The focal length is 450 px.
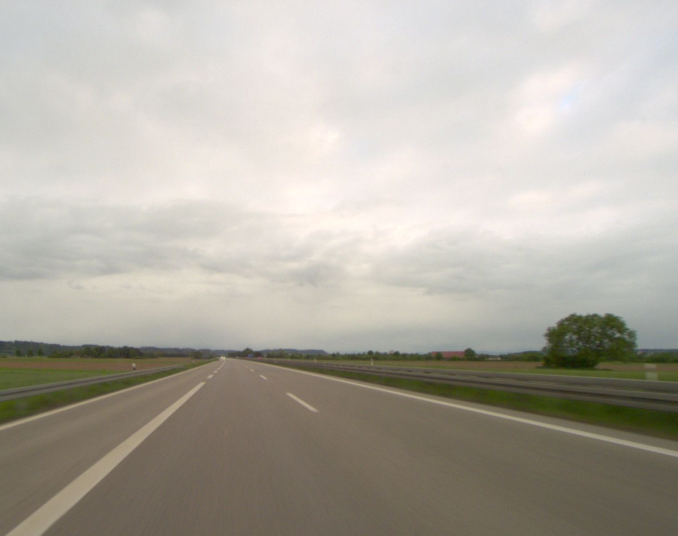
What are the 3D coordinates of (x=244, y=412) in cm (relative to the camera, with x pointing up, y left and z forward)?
(-413, 274, 1244)

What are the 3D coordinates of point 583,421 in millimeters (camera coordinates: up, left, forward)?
(-3357, -5076, 10648)

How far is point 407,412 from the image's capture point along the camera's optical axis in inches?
497

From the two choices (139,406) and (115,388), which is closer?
(139,406)

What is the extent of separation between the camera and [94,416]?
1112cm

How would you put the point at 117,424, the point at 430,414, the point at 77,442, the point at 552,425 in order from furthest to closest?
1. the point at 430,414
2. the point at 552,425
3. the point at 117,424
4. the point at 77,442

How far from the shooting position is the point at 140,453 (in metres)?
6.84

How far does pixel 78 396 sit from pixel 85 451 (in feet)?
34.6

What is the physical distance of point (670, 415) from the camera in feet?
29.2

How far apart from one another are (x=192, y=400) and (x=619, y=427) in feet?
40.6

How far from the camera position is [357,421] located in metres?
10.6

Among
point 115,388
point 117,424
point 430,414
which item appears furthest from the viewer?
point 115,388

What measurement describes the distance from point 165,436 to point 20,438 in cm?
324

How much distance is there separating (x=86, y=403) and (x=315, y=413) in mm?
9232

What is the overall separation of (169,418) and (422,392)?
10.6m

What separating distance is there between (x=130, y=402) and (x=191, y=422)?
6.42m

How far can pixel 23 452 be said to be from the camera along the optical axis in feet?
21.9

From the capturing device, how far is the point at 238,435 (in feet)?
28.5

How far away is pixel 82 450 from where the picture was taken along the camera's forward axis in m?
6.86

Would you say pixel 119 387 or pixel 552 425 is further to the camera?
pixel 119 387

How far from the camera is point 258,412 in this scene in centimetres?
1217

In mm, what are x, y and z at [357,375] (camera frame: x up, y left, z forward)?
(-6775, -1028, 28934)

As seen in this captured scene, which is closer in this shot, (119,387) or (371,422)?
(371,422)
